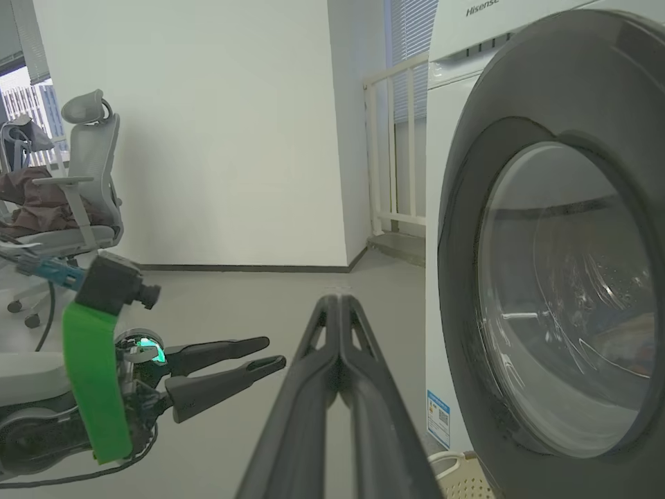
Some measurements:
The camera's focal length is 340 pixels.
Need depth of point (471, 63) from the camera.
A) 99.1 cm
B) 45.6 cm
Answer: B)
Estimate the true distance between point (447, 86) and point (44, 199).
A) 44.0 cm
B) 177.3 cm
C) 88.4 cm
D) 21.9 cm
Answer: B)
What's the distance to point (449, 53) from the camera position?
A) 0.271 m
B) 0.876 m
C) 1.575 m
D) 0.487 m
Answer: D)
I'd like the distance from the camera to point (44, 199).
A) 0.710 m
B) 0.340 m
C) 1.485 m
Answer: C)
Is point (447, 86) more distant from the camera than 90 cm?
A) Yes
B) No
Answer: B)
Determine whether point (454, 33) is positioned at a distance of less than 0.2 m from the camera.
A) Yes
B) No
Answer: B)
